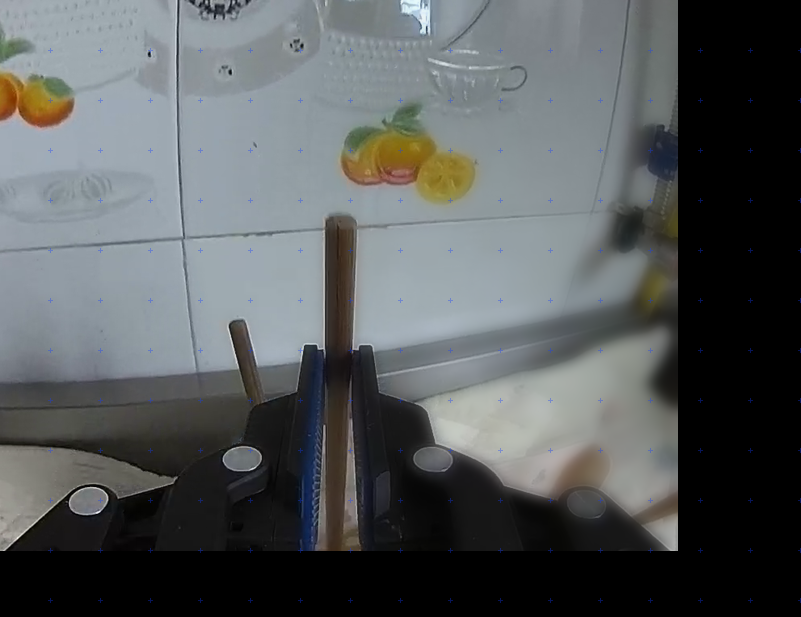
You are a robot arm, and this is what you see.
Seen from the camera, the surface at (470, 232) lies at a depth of 0.362 meters.
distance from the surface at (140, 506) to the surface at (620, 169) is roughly 0.433 meters
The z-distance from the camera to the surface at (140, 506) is 0.076 meters.
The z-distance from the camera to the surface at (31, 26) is 0.208 meters.
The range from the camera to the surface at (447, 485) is 0.075 meters.
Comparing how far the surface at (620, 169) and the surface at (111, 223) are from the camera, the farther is the surface at (620, 169).
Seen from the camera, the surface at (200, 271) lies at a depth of 0.314 meters.
